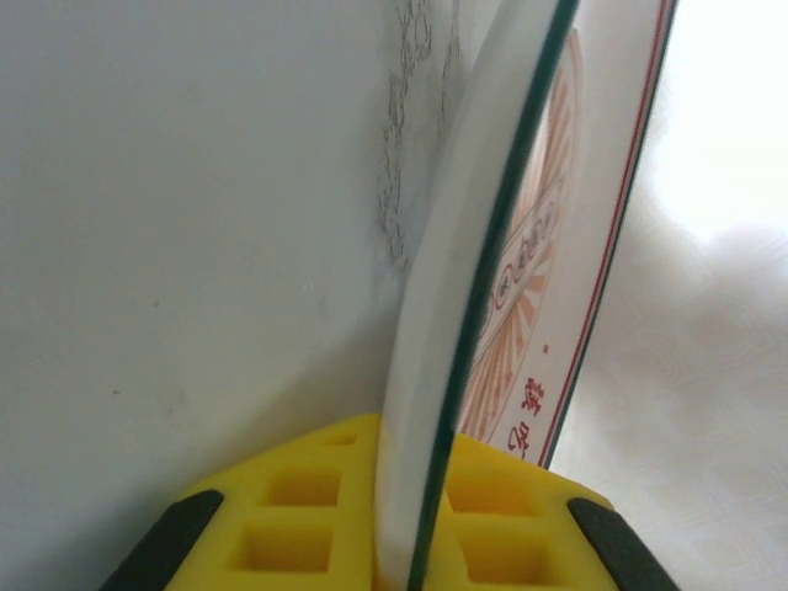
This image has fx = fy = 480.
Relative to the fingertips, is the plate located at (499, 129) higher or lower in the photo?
Higher.
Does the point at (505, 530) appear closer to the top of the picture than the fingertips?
No.
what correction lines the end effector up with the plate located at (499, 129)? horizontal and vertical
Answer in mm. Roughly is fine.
Right: 11 mm, up: 63 mm.
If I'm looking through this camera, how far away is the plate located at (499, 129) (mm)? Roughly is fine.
51 mm.
